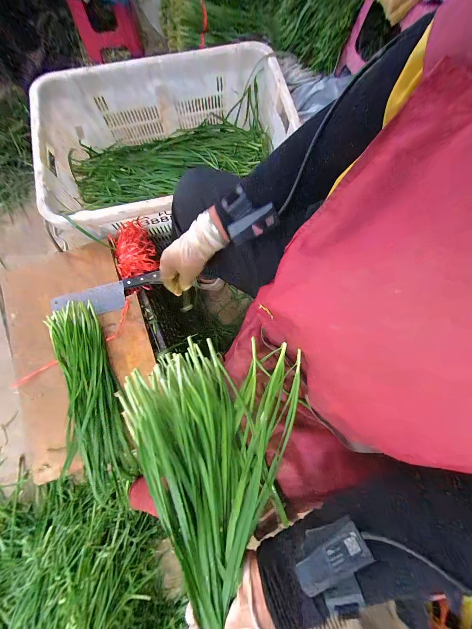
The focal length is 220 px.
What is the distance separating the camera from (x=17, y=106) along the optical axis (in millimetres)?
966

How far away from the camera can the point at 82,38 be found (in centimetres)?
95.9

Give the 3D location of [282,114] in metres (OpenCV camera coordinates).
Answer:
(0.140, -0.599, 0.667)

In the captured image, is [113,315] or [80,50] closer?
[113,315]

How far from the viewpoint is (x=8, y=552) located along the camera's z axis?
59.0 cm

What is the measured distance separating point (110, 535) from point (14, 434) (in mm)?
460

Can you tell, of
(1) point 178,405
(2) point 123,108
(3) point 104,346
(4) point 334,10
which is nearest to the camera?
(1) point 178,405

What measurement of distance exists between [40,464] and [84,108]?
981 mm

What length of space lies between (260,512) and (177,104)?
1096 millimetres

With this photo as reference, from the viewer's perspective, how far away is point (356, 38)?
91.4 cm

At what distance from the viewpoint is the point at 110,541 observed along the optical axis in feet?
1.900

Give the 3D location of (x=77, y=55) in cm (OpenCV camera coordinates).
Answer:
(-73.1, -119.8, 102.8)

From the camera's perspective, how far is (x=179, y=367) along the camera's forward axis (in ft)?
1.162

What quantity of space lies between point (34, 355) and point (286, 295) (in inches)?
23.41

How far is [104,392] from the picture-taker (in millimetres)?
477

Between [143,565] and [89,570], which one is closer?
[89,570]

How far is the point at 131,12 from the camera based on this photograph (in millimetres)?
1005

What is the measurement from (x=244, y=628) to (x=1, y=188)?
1479mm

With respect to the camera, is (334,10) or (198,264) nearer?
(198,264)

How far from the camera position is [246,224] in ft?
0.998

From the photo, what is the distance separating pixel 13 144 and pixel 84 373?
3.678 feet

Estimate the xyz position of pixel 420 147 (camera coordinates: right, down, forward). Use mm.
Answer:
(128, -117, 155)

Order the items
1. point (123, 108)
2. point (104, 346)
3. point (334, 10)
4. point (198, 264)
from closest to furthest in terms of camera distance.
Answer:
point (198, 264), point (104, 346), point (123, 108), point (334, 10)
